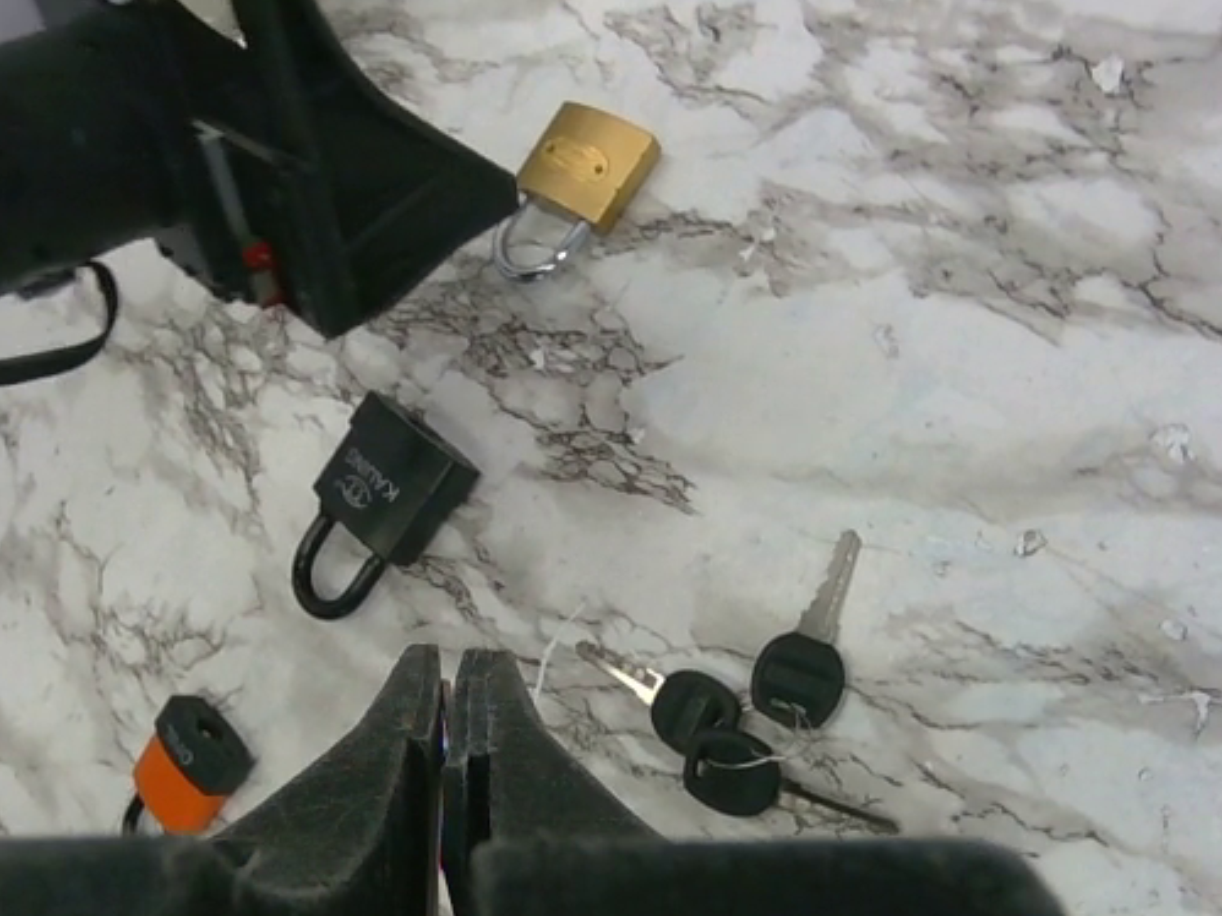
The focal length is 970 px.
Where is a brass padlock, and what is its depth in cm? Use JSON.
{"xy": [591, 160], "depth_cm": 36.5}
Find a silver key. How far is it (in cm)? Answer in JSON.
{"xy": [821, 620], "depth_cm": 30.0}
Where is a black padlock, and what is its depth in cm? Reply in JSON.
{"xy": [395, 478], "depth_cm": 36.2}
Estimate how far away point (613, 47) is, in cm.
39.3
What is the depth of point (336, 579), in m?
0.397
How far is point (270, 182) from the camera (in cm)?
24.3
